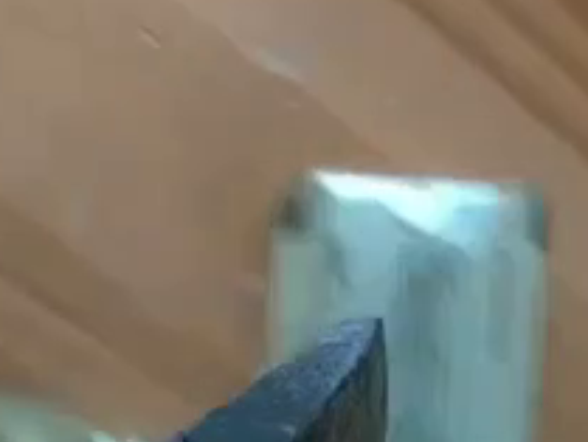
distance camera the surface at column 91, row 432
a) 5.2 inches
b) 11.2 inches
a)
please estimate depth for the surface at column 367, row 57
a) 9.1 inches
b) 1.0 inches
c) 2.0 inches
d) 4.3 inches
d)
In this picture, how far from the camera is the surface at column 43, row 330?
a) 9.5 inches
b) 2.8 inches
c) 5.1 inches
c)
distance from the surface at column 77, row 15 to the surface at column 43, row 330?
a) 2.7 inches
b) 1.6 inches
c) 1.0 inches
b)
